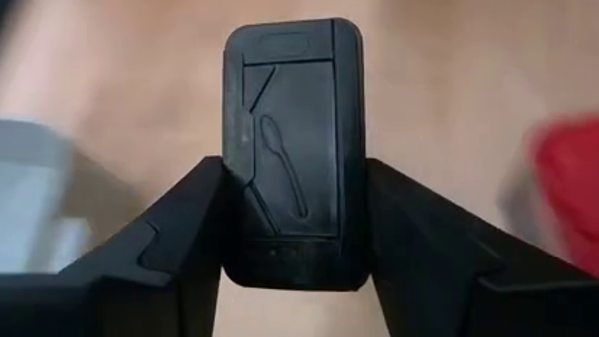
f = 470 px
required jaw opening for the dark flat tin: 29 millimetres.
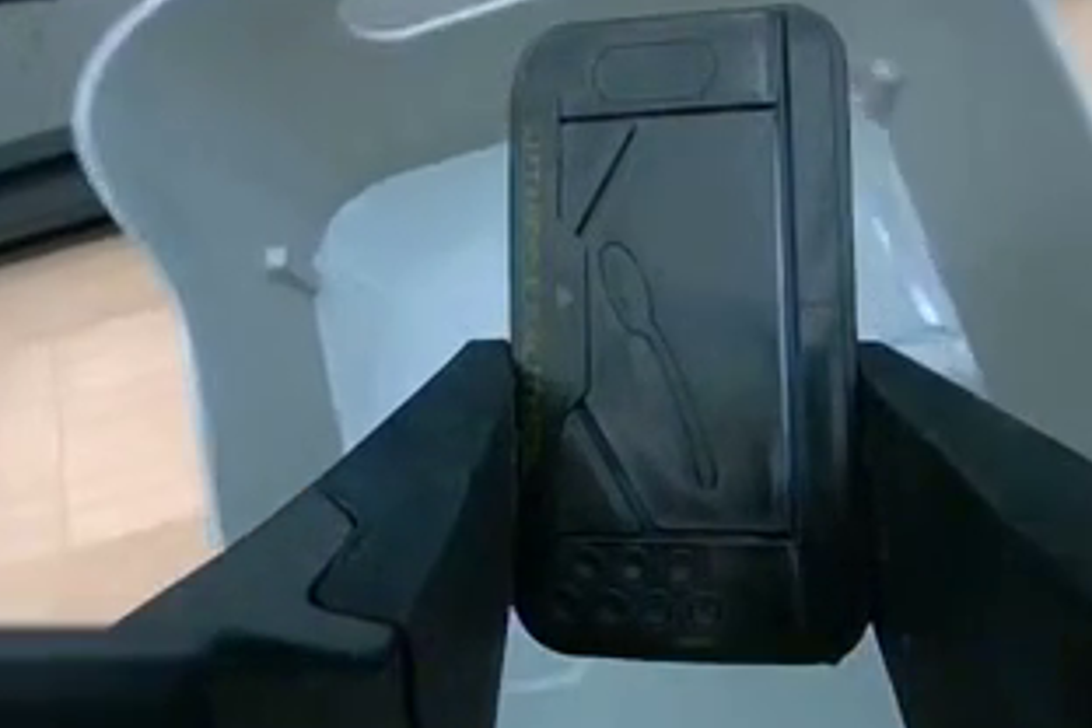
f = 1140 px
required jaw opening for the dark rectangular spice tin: 30 millimetres.
